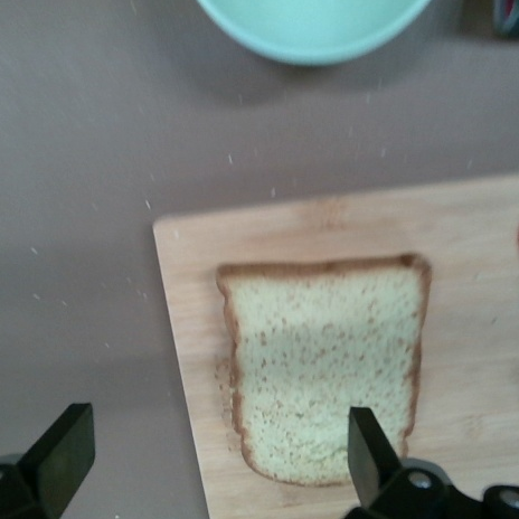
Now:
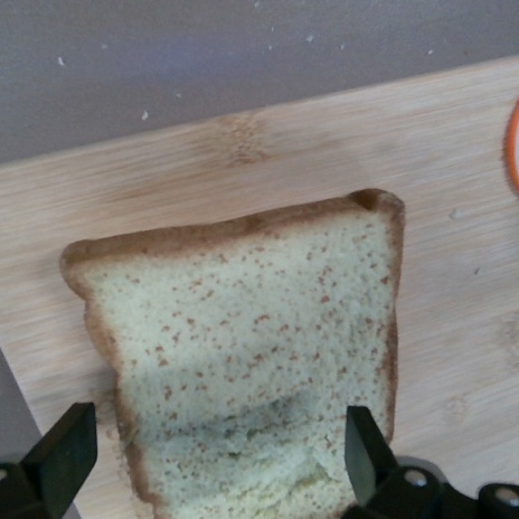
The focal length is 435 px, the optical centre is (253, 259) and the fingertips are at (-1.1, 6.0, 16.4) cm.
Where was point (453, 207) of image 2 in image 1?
[476, 272]
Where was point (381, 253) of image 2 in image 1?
[413, 296]
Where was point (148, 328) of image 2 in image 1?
[258, 320]
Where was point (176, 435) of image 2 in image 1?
[264, 392]
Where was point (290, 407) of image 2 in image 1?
[339, 390]
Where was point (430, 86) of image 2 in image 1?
[462, 190]
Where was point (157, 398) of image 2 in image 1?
[256, 365]
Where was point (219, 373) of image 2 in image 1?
[297, 356]
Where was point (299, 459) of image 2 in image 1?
[342, 430]
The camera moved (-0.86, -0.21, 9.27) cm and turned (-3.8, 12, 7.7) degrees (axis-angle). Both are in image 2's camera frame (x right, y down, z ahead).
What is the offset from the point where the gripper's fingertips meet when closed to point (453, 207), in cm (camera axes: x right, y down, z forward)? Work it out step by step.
Same point in image 1: (476, 272)
Lens distortion: small
With the camera's turn undone = (476, 272) rotated by (3.8, -12, -7.7) degrees = (369, 221)
Disparity in x = 369 − 453 = -84 px
Pixels from centre = 369 − 253 = 116 px
Depth = (focal length × move right − pixels from centre × move ahead) ÷ disparity = (435 × (-0.86) − 116 × 9.27) ÷ (-84) = (-374.1 − 1075.32) ÷ (-84) = -1449.42 ÷ (-84) = 17.3 cm
Right of the camera = (x − centre x) × depth ÷ focal length = (453 − 253) × 17.3 ÷ 435 = 8.0 cm
Down from the camera = (y − centre y) × depth ÷ focal length = (207 − 259) × 17.3 ÷ 435 = -2.1 cm
Offset = (right, down, depth) − fingertips = (8.0, -2.1, 17.3) − (-1.1, 6.0, 16.4) = (9.1, -8.1, 0.9) cm
Would closing now pinch that exact spot? no
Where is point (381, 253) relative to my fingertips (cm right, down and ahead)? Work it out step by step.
Same point in image 1: (413, 296)
Lens distortion: small
With the camera's turn undone = (413, 296) rotated by (3.8, -12, -7.7) degrees = (317, 251)
Disparity in x = 317 − 381 = -64 px
Pixels from centre = 317 − 253 = 64 px
Depth = (focal length × move right − pixels from centre × move ahead) ÷ disparity = (435 × (-0.86) − 64 × 9.27) ÷ (-64) = (-374.1 − 593.28) ÷ (-64) = -967.38 ÷ (-64) = 15.1 cm
Right of the camera = (x − centre x) × depth ÷ focal length = (381 − 253) × 15.1 ÷ 435 = 4.4 cm
Down from the camera = (y − centre y) × depth ÷ focal length = (253 − 259) × 15.1 ÷ 435 = -0.2 cm
Offset = (right, down, depth) − fingertips = (4.4, -0.2, 15.1) − (-1.1, 6.0, 16.4) = (5.5, -6.2, -1.3) cm
Would closing now pinch that exact spot? no
